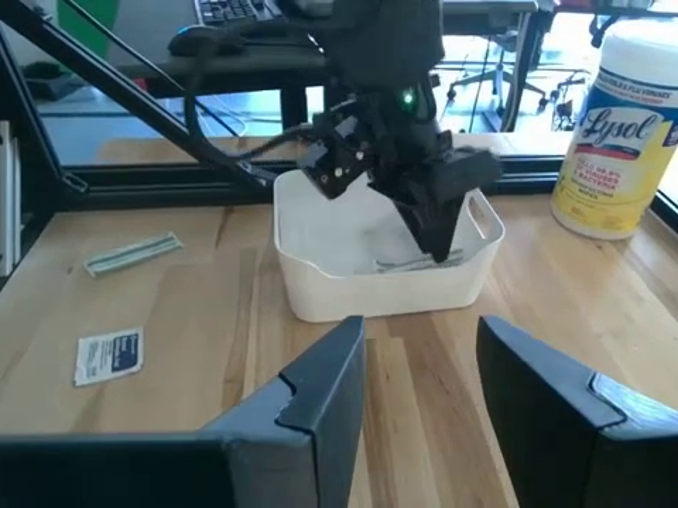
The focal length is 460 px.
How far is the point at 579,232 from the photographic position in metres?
0.51

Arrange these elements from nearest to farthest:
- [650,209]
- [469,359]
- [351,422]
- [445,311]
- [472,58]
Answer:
1. [351,422]
2. [469,359]
3. [445,311]
4. [650,209]
5. [472,58]

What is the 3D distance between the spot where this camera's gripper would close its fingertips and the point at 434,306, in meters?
0.32

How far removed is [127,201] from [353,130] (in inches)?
13.27

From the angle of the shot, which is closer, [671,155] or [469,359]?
[469,359]

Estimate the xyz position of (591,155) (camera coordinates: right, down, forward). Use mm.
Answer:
(268, -105, 462)

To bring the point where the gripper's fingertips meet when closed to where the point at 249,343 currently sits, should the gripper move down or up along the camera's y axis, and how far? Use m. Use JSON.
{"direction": "down", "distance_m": 0.057}

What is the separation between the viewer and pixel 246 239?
51.1 centimetres

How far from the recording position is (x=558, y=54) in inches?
125.40

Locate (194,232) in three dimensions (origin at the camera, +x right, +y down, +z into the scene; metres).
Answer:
(-0.158, -0.024, 0.523)

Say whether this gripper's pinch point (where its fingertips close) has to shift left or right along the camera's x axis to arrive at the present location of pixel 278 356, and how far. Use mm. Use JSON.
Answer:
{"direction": "left", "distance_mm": 70}

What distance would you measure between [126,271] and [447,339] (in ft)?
1.04

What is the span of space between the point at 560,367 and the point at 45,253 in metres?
0.54

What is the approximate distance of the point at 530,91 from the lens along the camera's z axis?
294.5cm

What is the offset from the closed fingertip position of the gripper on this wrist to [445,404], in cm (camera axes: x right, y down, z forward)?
(6.1, 9.7, 23.9)

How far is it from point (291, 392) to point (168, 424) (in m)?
0.31

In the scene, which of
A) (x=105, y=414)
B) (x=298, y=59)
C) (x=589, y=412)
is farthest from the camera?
(x=298, y=59)

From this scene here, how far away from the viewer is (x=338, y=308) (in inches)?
15.66

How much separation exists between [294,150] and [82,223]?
0.28 m

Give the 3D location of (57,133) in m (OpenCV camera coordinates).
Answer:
(-1.586, -0.684, 2.755)

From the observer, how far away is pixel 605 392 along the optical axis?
6.3cm

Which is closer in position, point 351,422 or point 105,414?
point 351,422

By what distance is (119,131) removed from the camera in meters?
2.78

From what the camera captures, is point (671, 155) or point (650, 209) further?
point (650, 209)

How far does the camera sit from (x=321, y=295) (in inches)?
15.21

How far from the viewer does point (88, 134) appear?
274.1 centimetres

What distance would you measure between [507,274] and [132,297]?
36.7 cm
